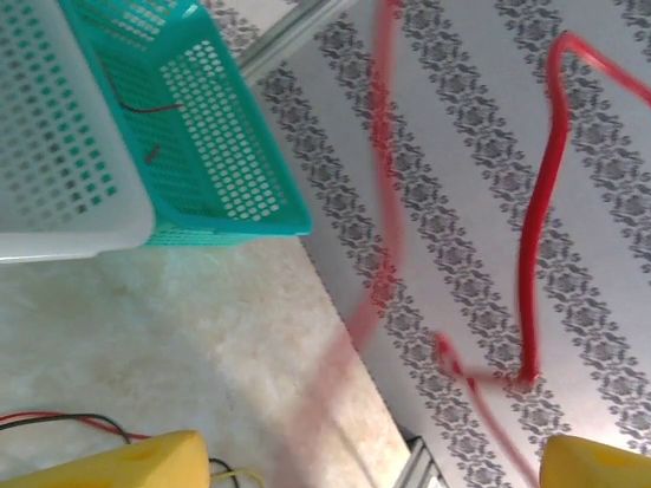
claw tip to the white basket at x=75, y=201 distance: 14 inches
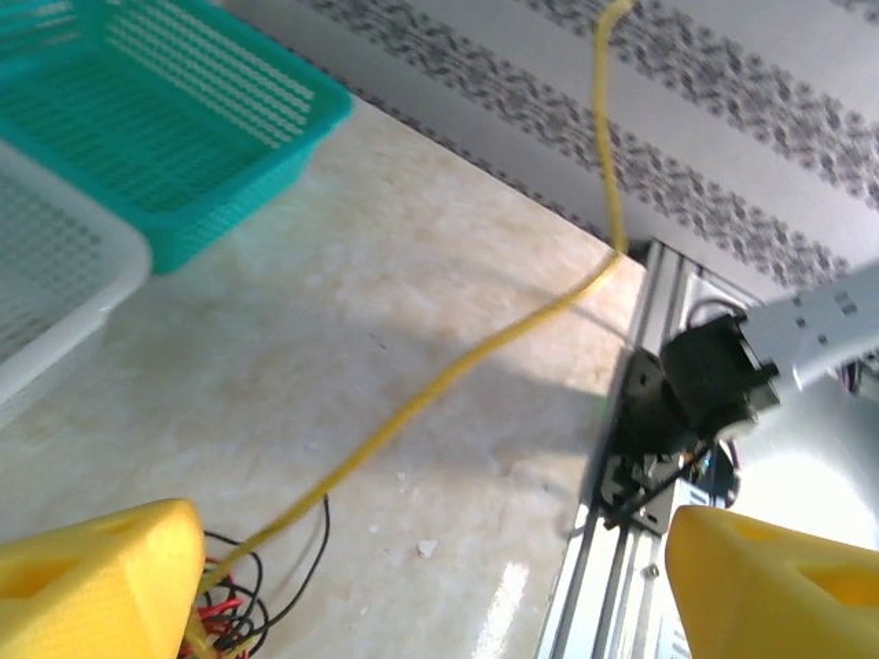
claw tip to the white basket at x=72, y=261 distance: 15 inches
